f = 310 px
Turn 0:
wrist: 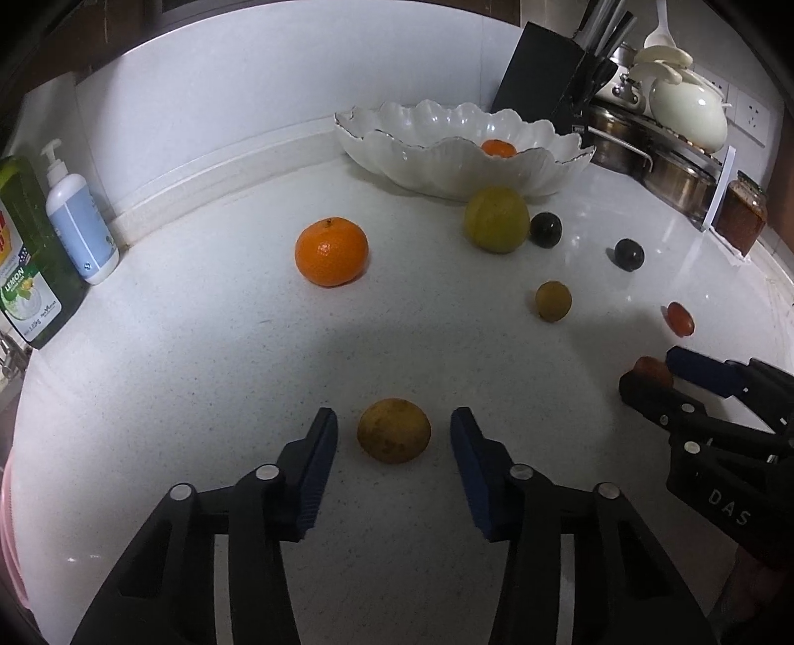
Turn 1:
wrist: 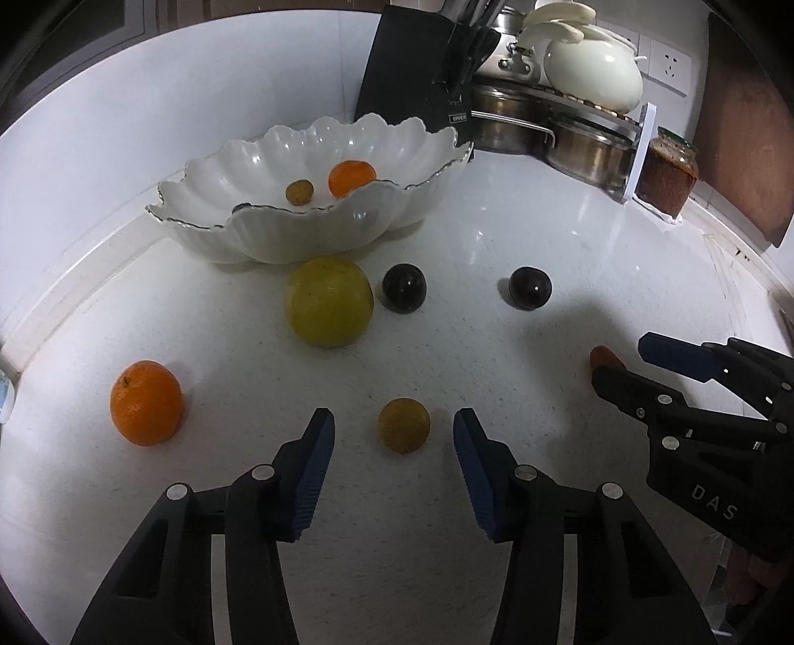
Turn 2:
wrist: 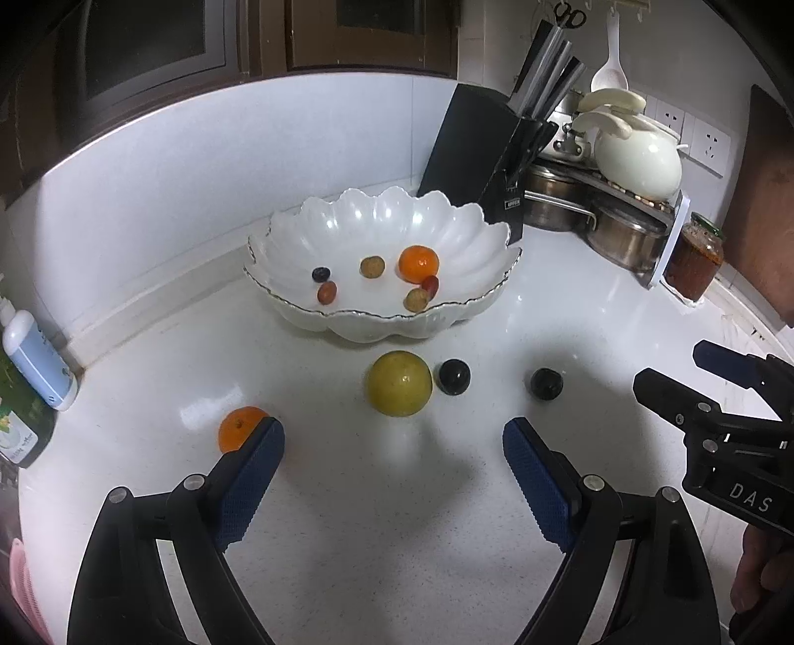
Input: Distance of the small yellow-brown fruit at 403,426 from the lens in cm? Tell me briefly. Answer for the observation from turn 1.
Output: Somewhere near 12.0 cm.
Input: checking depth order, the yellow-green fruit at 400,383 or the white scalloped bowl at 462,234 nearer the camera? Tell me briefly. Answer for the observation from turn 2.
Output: It's the yellow-green fruit.
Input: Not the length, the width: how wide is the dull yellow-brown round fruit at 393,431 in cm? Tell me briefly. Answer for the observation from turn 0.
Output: I'd estimate 2.7 cm.
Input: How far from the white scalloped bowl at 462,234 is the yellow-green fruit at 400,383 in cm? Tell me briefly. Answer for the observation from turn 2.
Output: About 24.5 cm, straight-line.
